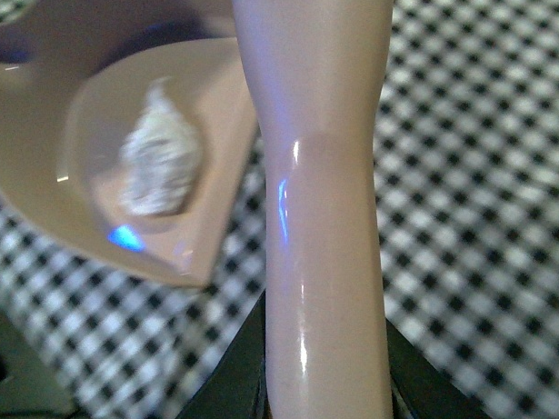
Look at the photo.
### I'd like the distance from the camera to the spot at 343,235. Tell me briefly.
Its depth is about 6.9 cm.

### How far does the spot at 505,220 lie from the point of view of this shot? Tell me briefly.
The depth is 23.9 cm.

### Estimate, in the real 3D scene, the distance from the spot at 77,344 to the spot at 343,235. Tell me briefly.
Looks like 24.2 cm.

